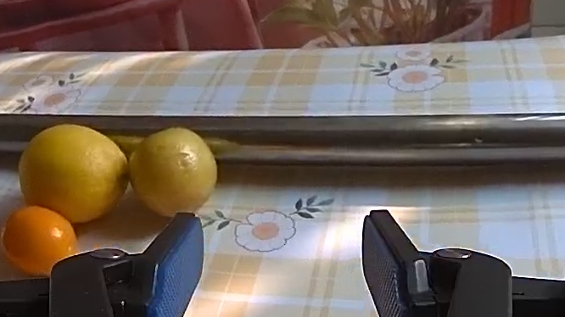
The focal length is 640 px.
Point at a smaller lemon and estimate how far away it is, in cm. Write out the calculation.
Pixel: (173, 169)
Edges: (131, 180), (216, 163)
Size in pixels = sqrt((216 - 131)**2 + (180 - 163)**2) = 87 px
Physical size ~ 4.6 cm
Distance from the camera = focal length * physical size / size in pixels = 640 * 4.6 / 87 = 33.8 cm
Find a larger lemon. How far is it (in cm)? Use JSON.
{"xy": [74, 173], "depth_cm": 31.6}
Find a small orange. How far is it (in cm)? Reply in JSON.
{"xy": [40, 236], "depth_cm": 29.6}
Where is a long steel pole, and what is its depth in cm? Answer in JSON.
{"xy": [396, 130], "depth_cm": 33.5}
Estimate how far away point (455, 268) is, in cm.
9.8
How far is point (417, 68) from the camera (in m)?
0.44
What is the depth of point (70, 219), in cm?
31.9
